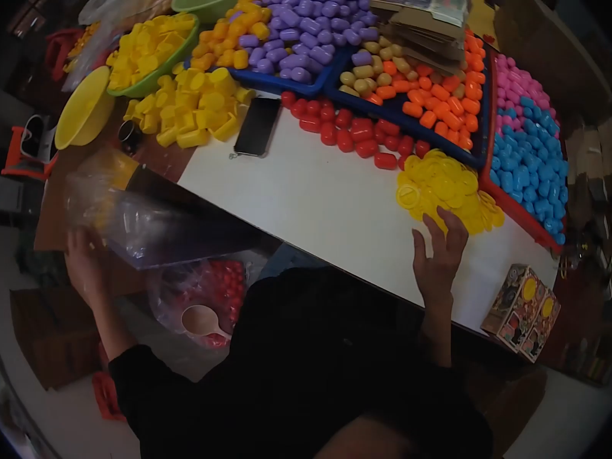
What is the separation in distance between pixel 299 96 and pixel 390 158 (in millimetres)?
230

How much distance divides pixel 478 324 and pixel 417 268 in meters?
0.318

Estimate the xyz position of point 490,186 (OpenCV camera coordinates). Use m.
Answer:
(0.387, -0.090, 0.376)

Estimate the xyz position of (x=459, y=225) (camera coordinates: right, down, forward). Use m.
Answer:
(0.212, -0.005, 0.276)

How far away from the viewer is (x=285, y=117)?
48.2 centimetres

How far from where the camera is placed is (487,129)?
37.4cm

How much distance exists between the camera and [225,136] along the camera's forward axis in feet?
1.551

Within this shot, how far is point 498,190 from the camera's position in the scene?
37.5cm

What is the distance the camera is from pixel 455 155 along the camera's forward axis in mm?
401

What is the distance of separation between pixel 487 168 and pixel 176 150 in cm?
71.5

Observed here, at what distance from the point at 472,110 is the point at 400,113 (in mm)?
184

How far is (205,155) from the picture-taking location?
479mm

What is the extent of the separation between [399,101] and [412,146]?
14.0 centimetres

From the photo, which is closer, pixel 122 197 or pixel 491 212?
pixel 491 212

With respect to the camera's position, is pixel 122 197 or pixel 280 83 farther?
pixel 122 197

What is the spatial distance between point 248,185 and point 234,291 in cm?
71.6

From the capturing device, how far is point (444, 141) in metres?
0.402

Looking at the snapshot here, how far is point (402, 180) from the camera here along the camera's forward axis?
44.6 cm

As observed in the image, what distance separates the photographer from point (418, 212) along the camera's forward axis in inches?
17.23

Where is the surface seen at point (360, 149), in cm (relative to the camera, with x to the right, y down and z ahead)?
(11.0, -16.0, 44.3)
